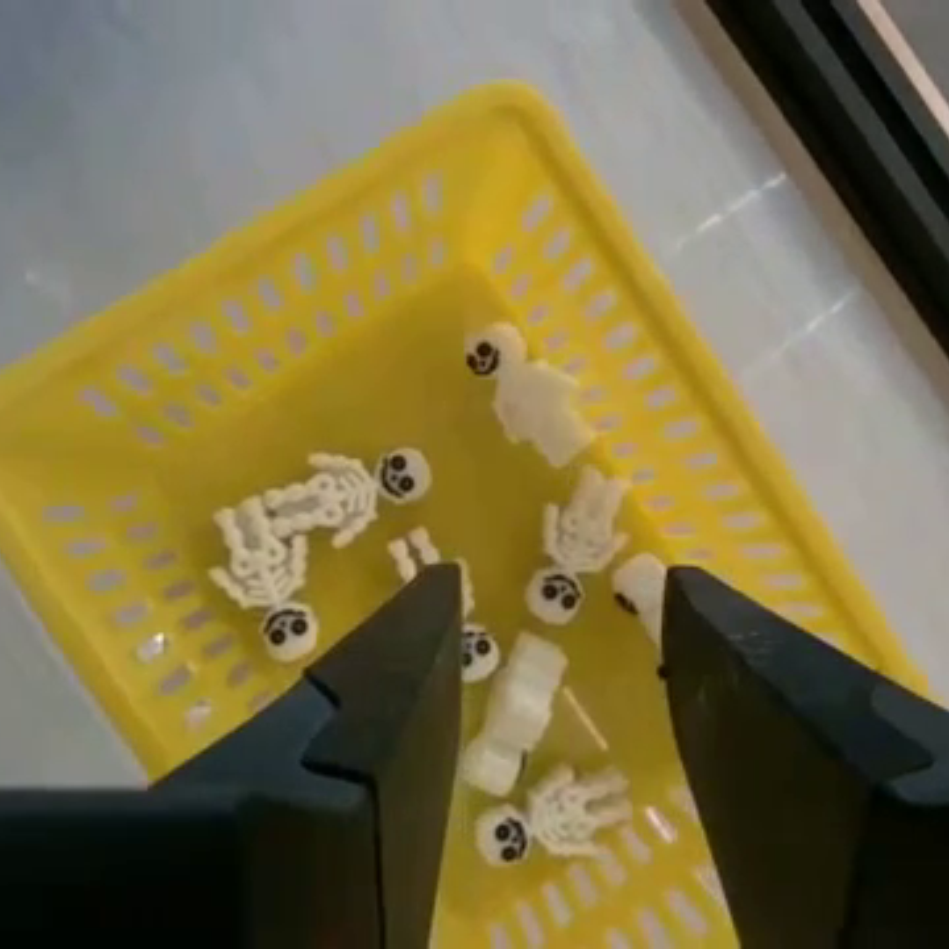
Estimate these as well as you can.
Q: Is the white skeleton at (539, 417) at a distance of less than 0.2 m from the tips of the gripper fingers?
A: Yes
Q: the move, not forward, that aims the claw at the yellow basket at (280, 357), in meters?
A: 0.057 m to the left, then 0.016 m up
Q: gripper pushed 0.2 m where it points... still short of the yellow basket at (280, 357)?
A: No
